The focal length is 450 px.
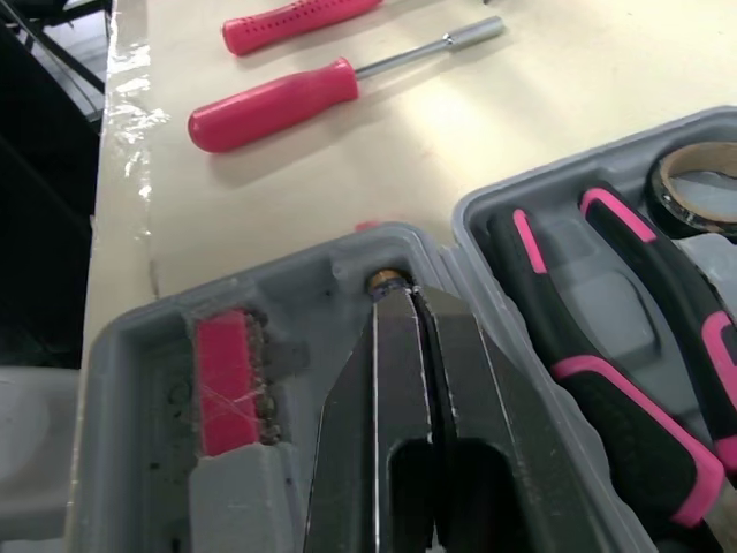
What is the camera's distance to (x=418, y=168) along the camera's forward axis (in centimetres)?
19.6

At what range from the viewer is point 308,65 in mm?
258

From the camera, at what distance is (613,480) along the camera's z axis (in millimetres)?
107

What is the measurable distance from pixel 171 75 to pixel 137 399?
22.4 cm

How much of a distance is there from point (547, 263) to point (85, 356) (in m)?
0.169

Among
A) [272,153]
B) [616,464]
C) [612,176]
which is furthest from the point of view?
[272,153]

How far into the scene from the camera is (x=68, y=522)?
120mm

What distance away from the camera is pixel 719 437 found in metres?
0.108

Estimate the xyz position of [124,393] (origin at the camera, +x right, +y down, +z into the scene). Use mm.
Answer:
(-76, 36, 140)

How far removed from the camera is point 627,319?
5.16 inches

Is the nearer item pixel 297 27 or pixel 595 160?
pixel 595 160

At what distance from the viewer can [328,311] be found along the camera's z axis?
0.152 m

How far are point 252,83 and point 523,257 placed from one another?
195 millimetres

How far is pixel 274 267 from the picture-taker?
152 mm

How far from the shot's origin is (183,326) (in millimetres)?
152

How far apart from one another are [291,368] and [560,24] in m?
0.230

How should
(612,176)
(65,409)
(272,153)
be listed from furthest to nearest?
1. (65,409)
2. (272,153)
3. (612,176)

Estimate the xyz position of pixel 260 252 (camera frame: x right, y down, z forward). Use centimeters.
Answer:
(-4.4, -1.0, 18.4)

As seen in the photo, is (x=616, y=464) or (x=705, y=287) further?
(x=705, y=287)

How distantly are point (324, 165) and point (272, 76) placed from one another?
89 millimetres

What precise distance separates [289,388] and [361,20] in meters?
0.238

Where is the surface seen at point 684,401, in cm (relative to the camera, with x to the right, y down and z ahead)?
(8.4, 3.3, 11.9)

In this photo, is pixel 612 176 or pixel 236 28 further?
pixel 236 28
